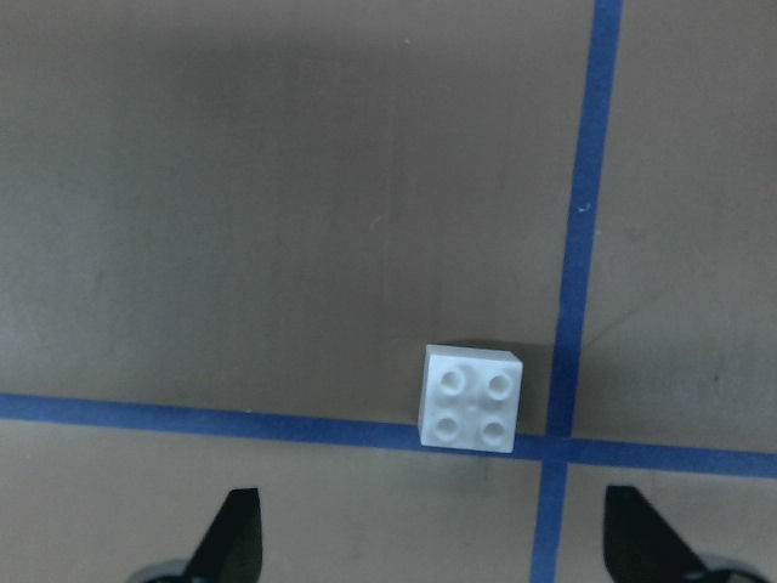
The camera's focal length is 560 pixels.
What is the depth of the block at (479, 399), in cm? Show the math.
True size ≈ 3.2 cm
Edge pixels: (423, 394), (517, 403)
Size in pixels = √((517 - 423)² + (403 - 394)²) = 94 px
Depth = focal length × true size / size in pixels = 560 × 3.2 / 94 = 19.1 cm
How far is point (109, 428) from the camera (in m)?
0.209
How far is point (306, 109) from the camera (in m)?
0.200
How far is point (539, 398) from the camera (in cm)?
21.0
